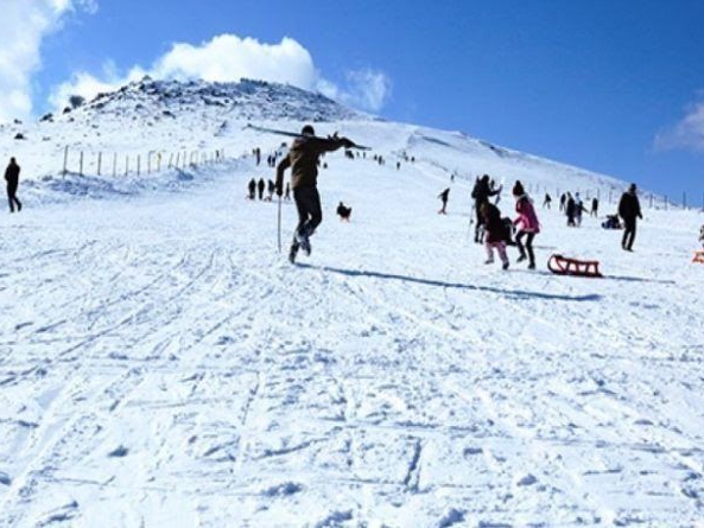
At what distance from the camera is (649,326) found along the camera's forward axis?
7584mm

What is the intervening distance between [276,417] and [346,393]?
640mm

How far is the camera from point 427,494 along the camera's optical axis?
3.17 meters

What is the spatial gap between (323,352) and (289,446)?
2045 mm

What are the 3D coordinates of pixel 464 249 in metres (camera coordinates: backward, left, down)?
(-16.94, -2.51, -0.32)

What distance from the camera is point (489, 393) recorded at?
4.76 m

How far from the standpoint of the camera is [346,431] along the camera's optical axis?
12.8 ft

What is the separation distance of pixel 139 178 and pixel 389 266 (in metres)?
29.2

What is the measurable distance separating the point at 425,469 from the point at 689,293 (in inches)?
333

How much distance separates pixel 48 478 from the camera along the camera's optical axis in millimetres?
3205

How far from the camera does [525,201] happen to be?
13334mm

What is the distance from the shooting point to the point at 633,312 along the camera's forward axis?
337 inches

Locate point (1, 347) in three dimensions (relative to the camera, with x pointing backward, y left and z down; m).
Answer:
(-5.47, 2.48, 0.59)

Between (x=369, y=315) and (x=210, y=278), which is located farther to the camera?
(x=210, y=278)

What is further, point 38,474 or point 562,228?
point 562,228

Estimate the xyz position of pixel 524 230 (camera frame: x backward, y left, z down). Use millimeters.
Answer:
(-13233, -2995, -578)

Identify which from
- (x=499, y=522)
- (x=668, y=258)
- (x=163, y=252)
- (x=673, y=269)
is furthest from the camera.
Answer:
(x=668, y=258)

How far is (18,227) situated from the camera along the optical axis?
49.7 ft

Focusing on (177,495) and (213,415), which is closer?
(177,495)

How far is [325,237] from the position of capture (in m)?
18.7

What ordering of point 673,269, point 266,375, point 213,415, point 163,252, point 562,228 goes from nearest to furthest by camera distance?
1. point 213,415
2. point 266,375
3. point 163,252
4. point 673,269
5. point 562,228

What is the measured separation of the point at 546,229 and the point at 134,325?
23.6 m

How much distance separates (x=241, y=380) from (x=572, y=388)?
2144 mm
